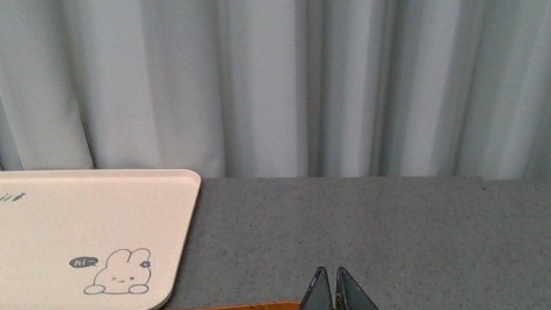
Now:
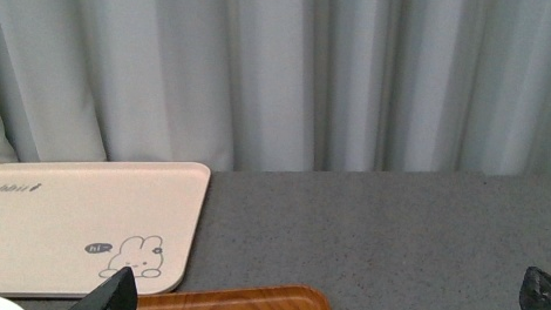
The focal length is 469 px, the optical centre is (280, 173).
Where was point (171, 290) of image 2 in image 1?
[159, 308]
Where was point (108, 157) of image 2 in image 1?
[94, 165]
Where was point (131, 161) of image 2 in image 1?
[118, 168]
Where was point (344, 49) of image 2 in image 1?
[338, 52]
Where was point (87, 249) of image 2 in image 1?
[71, 263]
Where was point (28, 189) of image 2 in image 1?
[11, 199]
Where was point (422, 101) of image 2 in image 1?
[419, 104]
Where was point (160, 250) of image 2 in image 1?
[147, 264]
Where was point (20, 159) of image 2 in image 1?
[3, 167]
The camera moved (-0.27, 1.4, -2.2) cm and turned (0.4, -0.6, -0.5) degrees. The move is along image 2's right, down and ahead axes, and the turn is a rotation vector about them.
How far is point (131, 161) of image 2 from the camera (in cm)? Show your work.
Match in image 1: (118, 168)
Lens distortion: small
Corrected for the turn = (118, 168) rotated by (-0.4, 0.6, 0.5) degrees = (124, 170)
Parallax in y = 170 - 161 = 9 px, too small to triangulate
Depth by eye: about 70.5 cm
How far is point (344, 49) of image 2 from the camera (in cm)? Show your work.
Match in image 1: (338, 52)
Lens distortion: small
Corrected for the turn = (338, 52) rotated by (-0.4, 0.6, 0.5) degrees = (344, 56)
Parallax in y = 56 - 49 = 7 px, too small to triangulate
Depth by eye: about 64.2 cm
